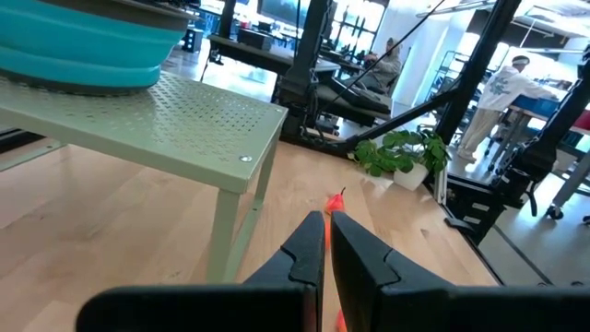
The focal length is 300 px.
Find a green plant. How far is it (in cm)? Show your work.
Pixel: (410, 148)
Opposite edges: (348, 155), (445, 149)
Size in pixels = √((445 - 348)² + (155 - 149)²) = 97 px
Actual size ≈ 21.7 cm
Depth = focal length × actual size / size in pixels = 300 × 21.7 / 97 = 67.1 cm
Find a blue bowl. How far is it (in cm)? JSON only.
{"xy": [75, 50], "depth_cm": 21.5}
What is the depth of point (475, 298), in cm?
3.5
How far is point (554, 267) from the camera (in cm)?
249.5
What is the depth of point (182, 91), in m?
0.33
